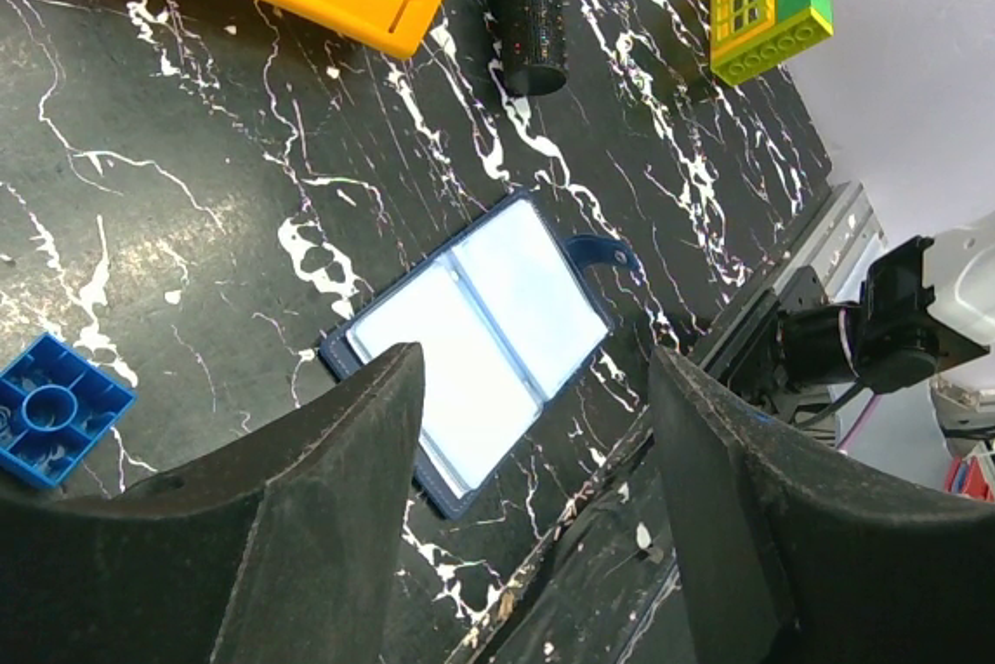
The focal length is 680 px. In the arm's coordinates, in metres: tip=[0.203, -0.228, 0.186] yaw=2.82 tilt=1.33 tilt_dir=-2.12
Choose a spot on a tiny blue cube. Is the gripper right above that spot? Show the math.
Tiny blue cube: pixel (59, 404)
Going straight down, the gripper lands at: (245, 439)
Gap right in the image ≈ -0.069 m
Gap up in the image ≈ 0.000 m
Image right, in the arm's axes = (cos(yaw), sin(yaw)) = (cos(2.82), sin(2.82)) = (-0.949, 0.316)
Image up, in the arm's axes = (-sin(yaw), cos(yaw)) = (-0.316, -0.949)
Move = gap right · image right + gap up · image up = -0.069 · (-0.949, 0.316) + 0.000 · (-0.316, -0.949) = (0.065, -0.022) m
Goal = tip + move = (0.203, -0.228) + (0.065, -0.022) = (0.268, -0.250) m
Distance to move = √(0.065² + (-0.022)²) = 0.069 m
Lined up (within 0.02 m)? 0.069 ≥ 0.02, so no
